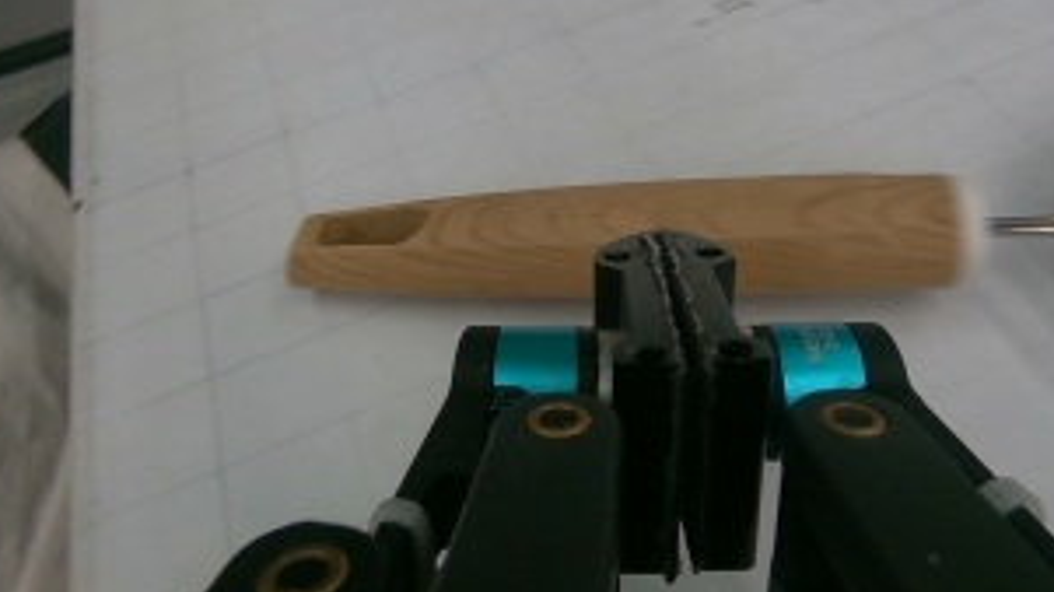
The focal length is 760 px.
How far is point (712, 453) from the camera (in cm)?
7.4
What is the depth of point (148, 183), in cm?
17.7
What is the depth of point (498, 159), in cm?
16.7
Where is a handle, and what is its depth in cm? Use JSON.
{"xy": [821, 232], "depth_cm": 12.6}
